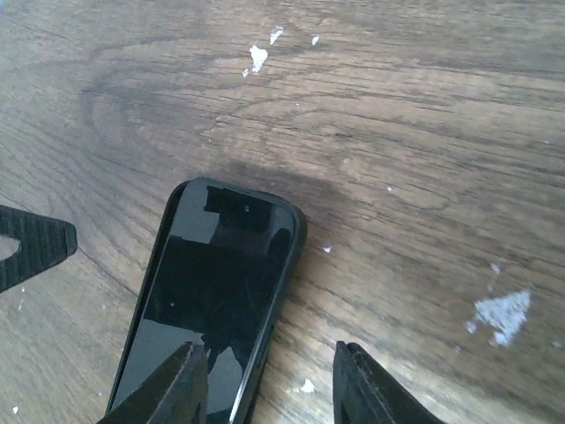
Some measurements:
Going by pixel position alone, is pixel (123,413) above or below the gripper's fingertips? below
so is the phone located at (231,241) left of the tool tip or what yep
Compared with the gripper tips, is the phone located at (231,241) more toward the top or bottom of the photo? top
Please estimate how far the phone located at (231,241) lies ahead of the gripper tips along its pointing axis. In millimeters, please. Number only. 73
